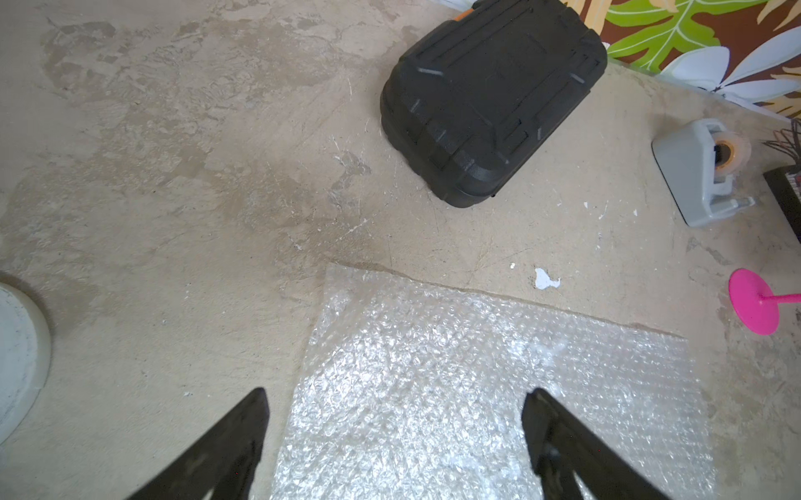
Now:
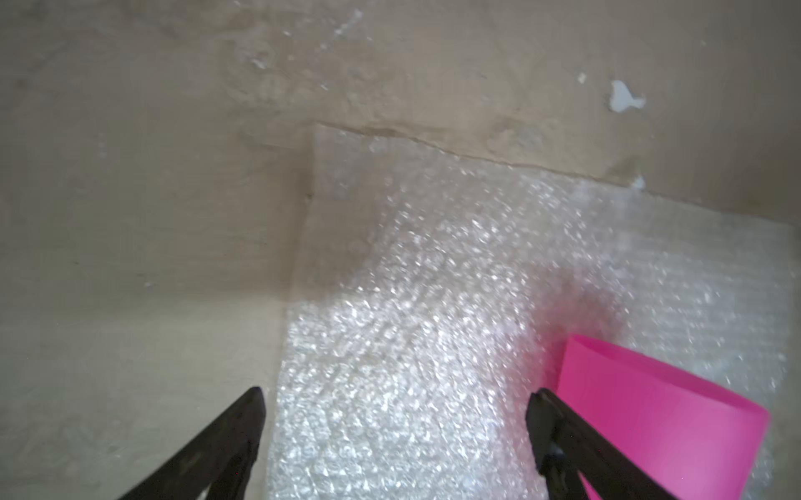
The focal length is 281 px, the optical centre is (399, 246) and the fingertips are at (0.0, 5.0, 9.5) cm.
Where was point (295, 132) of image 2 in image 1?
[312, 290]
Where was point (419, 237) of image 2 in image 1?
[393, 340]
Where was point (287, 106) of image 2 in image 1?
[311, 273]
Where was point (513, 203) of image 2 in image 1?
[461, 316]
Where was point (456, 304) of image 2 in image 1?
[421, 395]
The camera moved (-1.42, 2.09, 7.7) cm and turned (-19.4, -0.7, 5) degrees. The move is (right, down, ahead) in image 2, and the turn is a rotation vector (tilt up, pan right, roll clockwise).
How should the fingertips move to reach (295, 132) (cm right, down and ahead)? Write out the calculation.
Match in image 1: (312, 290)
Lens distortion: small, but non-square pixels can throw off triangulation
Depth ≈ 16.0 cm
Right of the camera ≈ -5.9 cm
Down from the camera ≈ -6.1 cm
From the fingertips = (right, down, depth) - fingertips = (-5.9, -6.1, 16.0) - (0.0, 5.0, 9.5) = (-5.9, -11.1, 6.5) cm
Between the fingers? no
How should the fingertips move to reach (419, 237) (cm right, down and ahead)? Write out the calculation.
Match in image 1: (393, 340)
Lens distortion: small, but non-square pixels can throw off triangulation
Depth ≈ 17.6 cm
Right of the camera = (x - centre x) × depth / focal length = (419 - 399) × 17.6 / 281 = 1.3 cm
Down from the camera = (y - centre y) × depth / focal length = (237 - 246) × 17.6 / 281 = -0.6 cm
From the fingertips = (right, down, depth) - fingertips = (1.3, -0.6, 17.6) - (0.0, 5.0, 9.5) = (1.3, -5.6, 8.1) cm
Between the fingers? no
